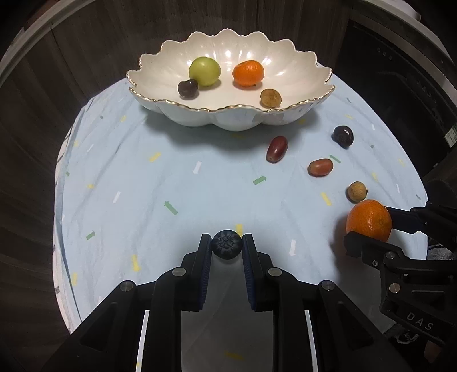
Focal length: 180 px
Q: Would a student be correct in claiming the camera is closer to the dark cherry at (343, 136) than to the dark blueberry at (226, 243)?
A: no
Q: Which side of the dark cherry at (343, 136), left or right, should a spoon go if it must sit between the dark cherry at (343, 136) and the dark blueberry in the picture?
A: left
Q: To slide the dark cherry at (343, 136) toward the centre of the photo, which side of it should you push on, left or right?
A: right
Q: Advising a photographer using on-camera flash on two matching objects: which risks being overexposed, the dark cherry at (343, 136) or the dark blueberry?
A: the dark blueberry
